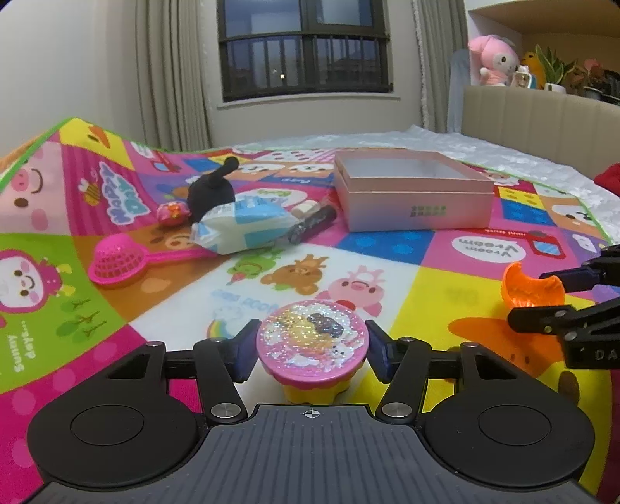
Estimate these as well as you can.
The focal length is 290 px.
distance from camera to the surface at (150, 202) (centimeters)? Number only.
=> 47.6
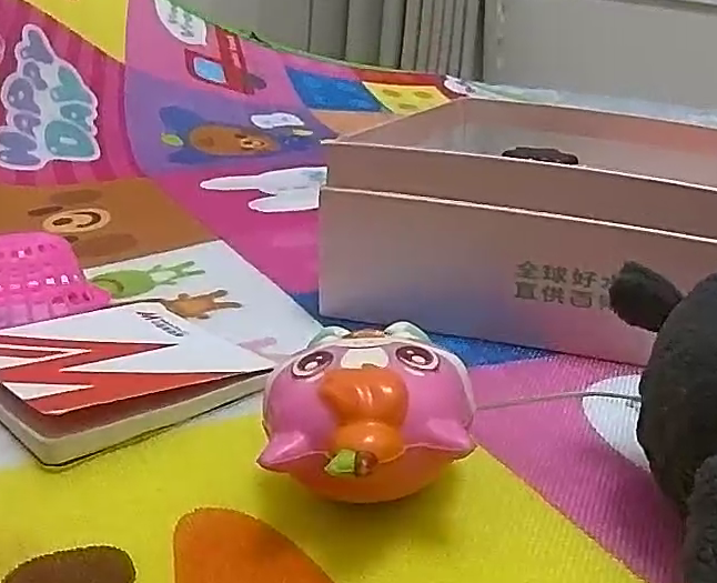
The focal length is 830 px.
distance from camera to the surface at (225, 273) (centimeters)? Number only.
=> 37.5
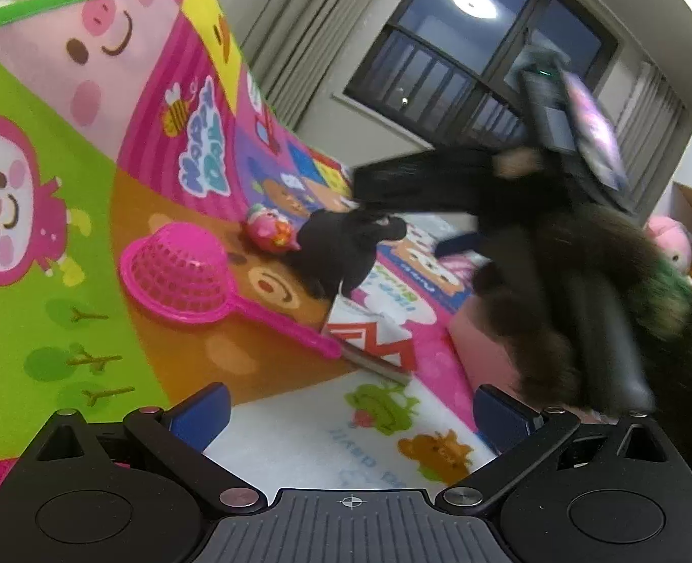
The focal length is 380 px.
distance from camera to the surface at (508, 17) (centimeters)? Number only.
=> 181.2
